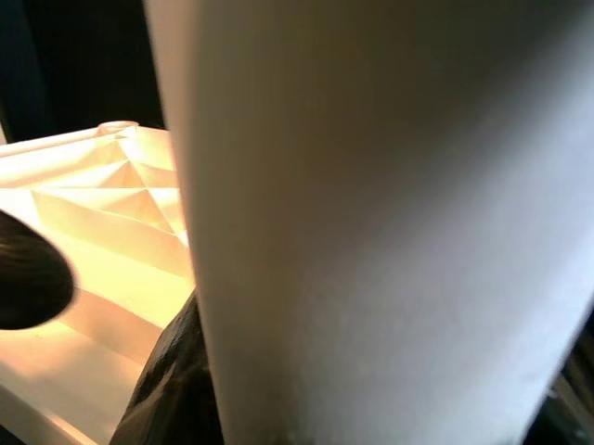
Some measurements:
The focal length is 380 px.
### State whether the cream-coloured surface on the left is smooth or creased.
Creased, with angular folds

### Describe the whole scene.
A large, pale, blurry object fills most of the view and hides much of what is behind it. To its left is a brightly lit cream-coloured surface with angular creases, along with a dark rounded shape at the edge. The background at the upper left is very dark, and some dark material shows near the bottom.

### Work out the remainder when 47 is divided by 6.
The remainder is 5, since 6 times 7 is 42.

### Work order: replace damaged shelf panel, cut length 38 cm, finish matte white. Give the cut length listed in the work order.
The cut length listed is 38 cm.

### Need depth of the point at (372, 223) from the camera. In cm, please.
5.0

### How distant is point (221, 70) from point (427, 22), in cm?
4.0

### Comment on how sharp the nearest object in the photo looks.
The nearest object is blurry and out of focus.

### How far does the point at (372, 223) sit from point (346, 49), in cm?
2.2

